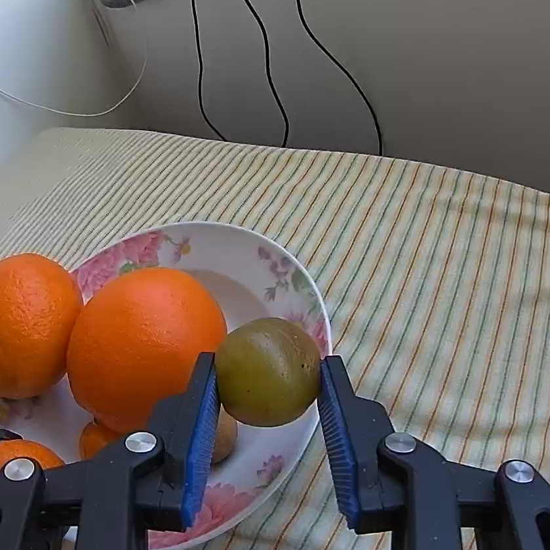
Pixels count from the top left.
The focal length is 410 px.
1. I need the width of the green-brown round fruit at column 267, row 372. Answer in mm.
29
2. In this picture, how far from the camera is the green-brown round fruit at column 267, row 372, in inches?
4.0
